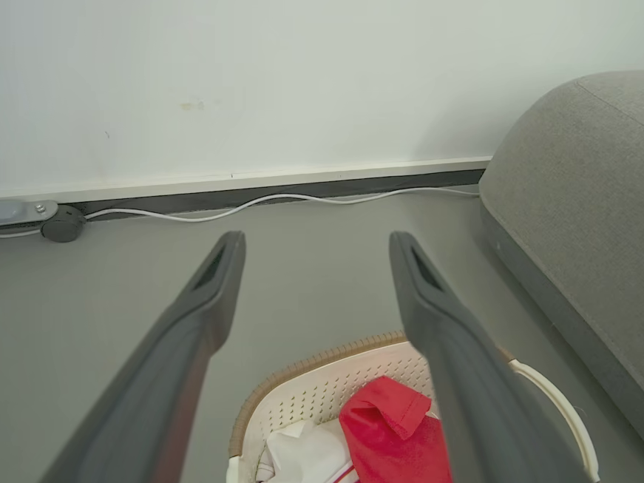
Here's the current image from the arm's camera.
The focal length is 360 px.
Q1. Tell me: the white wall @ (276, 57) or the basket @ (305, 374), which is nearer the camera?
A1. The basket

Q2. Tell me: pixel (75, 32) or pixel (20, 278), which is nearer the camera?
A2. Pixel (75, 32)

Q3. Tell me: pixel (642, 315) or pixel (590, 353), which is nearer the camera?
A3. Pixel (642, 315)

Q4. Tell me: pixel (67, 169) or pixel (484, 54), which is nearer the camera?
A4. Pixel (67, 169)

